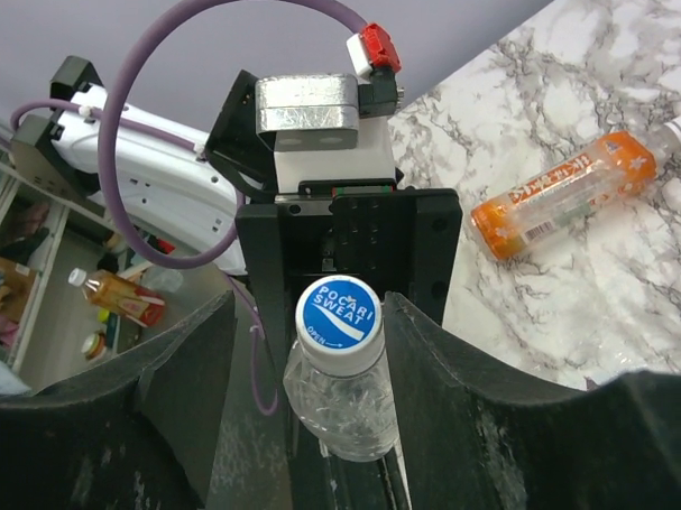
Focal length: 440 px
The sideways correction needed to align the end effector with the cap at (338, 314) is 0.01 meters to the right.
